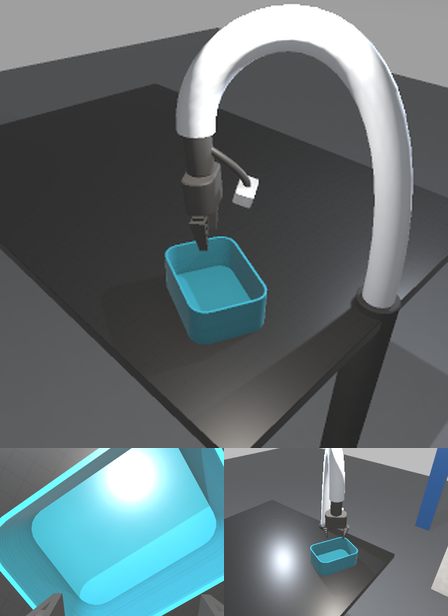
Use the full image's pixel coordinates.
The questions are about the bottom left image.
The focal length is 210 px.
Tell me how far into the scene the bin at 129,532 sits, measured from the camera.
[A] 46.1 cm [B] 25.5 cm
B
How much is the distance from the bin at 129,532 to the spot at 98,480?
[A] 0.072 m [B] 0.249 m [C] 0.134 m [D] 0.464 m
A
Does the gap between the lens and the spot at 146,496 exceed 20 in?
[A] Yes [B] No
B
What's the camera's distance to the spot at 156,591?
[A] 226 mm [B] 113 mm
A
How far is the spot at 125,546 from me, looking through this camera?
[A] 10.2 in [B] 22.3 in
A
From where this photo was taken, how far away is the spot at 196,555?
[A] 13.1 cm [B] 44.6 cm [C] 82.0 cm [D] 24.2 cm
D
